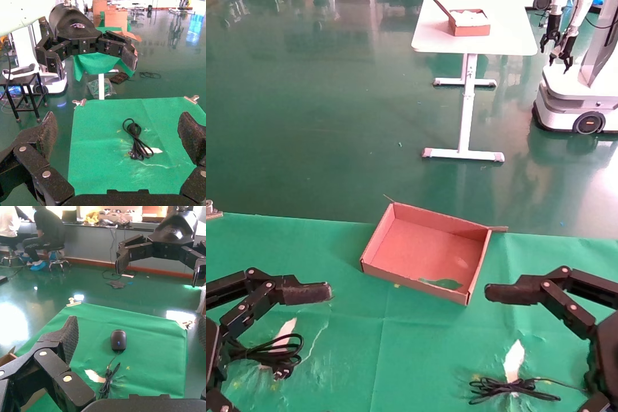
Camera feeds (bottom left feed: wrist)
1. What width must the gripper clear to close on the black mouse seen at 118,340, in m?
about 0.058 metres
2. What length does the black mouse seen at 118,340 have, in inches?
about 3.2 inches
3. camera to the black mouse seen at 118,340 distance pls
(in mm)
about 692 millimetres
